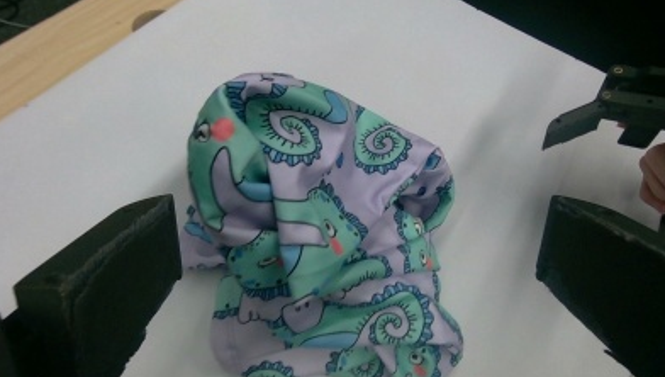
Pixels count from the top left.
(1) Is the spot at (x=231, y=219) at less than 0.1 m from the camera? True or false?
Solution: false
(2) How far are the spot at (x=231, y=219) and the spot at (x=508, y=216) from each other? Roughly is fine.
Solution: That's roughly 0.24 m.
(3) Find the depth of the spot at (x=228, y=26). Roughly is fine.
Solution: 0.38 m.
(4) Taking depth into account, what's the distance between the spot at (x=336, y=148) and the spot at (x=94, y=67)? Roughly is fine.
Solution: Just about 0.28 m.
(5) What's the z-distance of the spot at (x=508, y=216) from the camera? Roughly is fine.
Solution: 0.32 m.
(6) How far is the spot at (x=94, y=67) from where the picture was taken? Roughly is fine.
Solution: 0.34 m.
